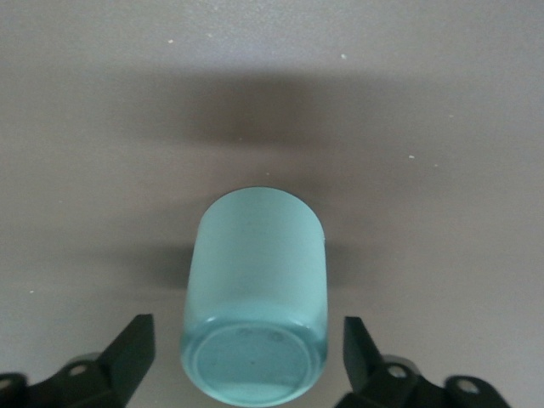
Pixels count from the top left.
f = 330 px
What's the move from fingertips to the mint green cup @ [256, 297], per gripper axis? 0.4 centimeters right, 3.3 centimeters up and 4.5 centimeters back
